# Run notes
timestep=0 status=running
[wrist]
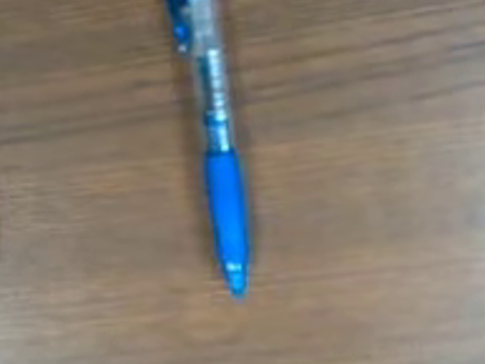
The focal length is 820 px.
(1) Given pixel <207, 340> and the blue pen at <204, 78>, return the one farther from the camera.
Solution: pixel <207, 340>
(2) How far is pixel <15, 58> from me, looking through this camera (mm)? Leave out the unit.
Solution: 263
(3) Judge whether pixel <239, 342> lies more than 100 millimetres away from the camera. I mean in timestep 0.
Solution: Yes.
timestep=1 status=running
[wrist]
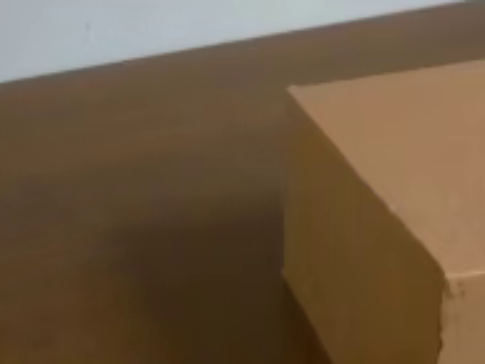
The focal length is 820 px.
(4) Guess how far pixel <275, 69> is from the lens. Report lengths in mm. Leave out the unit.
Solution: 626
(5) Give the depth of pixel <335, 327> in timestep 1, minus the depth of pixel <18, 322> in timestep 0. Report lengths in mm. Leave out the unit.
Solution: 46
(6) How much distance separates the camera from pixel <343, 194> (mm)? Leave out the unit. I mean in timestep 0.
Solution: 293
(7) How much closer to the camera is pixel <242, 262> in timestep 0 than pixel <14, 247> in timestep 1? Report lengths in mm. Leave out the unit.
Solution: 138
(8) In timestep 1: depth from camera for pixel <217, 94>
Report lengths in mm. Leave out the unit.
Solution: 588
